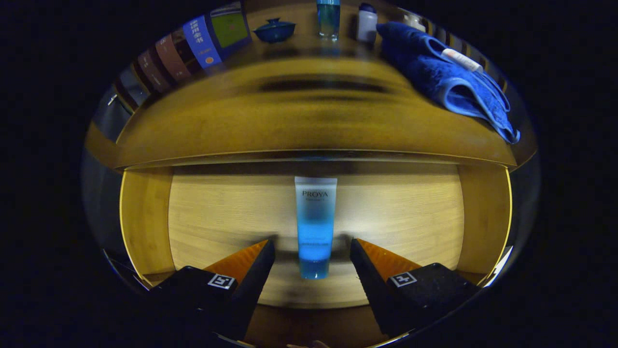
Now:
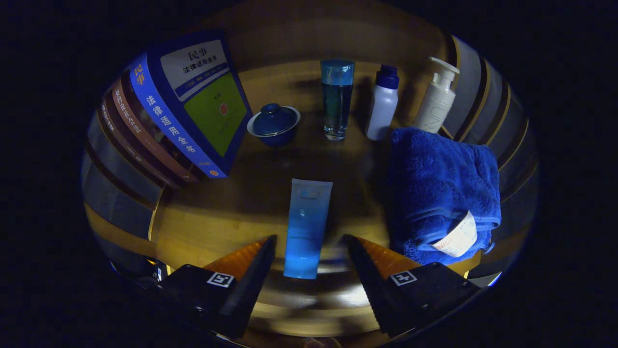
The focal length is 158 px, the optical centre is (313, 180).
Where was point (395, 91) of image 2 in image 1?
[374, 13]
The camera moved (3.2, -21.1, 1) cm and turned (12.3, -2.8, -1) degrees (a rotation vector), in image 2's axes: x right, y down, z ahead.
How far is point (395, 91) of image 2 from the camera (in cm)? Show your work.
Match in image 1: (374, 13)
Lens distortion: too large to triangulate
Estimated depth ≈ 13.2 cm
